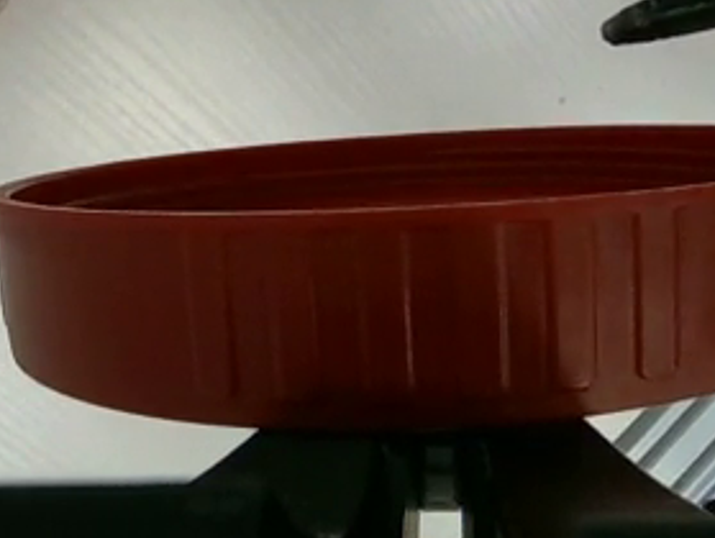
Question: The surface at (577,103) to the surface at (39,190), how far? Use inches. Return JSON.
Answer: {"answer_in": 11.0}

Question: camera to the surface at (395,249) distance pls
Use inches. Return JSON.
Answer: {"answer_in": 3.3}

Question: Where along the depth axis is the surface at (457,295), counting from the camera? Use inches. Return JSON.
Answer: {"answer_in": 3.3}

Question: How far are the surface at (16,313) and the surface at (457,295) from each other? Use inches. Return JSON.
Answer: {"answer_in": 2.1}

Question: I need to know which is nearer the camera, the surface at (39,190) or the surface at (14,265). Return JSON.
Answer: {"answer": "surface at (14,265)"}

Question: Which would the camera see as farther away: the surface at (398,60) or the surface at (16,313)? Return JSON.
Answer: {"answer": "surface at (398,60)"}

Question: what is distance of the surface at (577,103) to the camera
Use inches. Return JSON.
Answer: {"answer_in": 15.4}

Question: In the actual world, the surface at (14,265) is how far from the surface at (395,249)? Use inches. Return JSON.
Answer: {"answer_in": 1.9}

